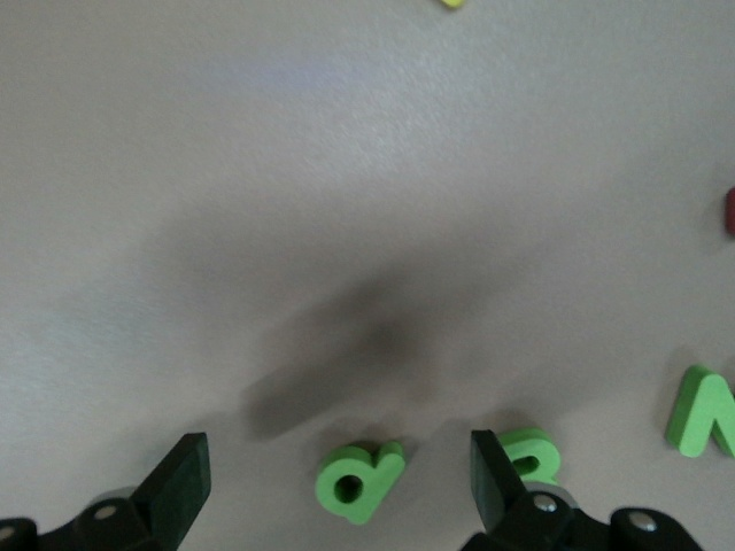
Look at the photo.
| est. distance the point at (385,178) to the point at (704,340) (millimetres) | 126 |
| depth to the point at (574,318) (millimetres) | 154 |
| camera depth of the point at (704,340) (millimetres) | 156 |
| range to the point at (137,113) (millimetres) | 141 |
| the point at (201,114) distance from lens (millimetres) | 141 |
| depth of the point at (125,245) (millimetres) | 149 |
